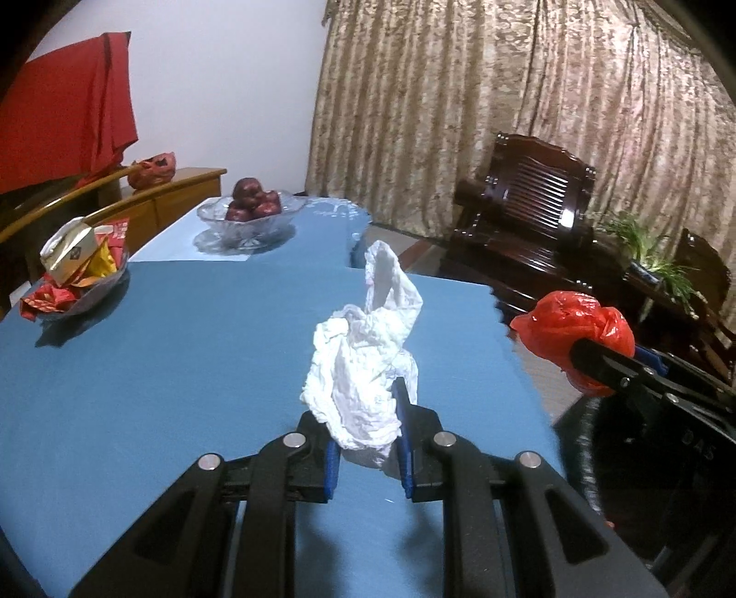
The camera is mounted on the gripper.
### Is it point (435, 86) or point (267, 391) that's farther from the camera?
point (435, 86)

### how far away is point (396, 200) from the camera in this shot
about 212 cm

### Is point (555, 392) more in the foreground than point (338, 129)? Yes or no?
yes

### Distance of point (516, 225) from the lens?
about 152 cm

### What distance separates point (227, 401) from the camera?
about 28 cm

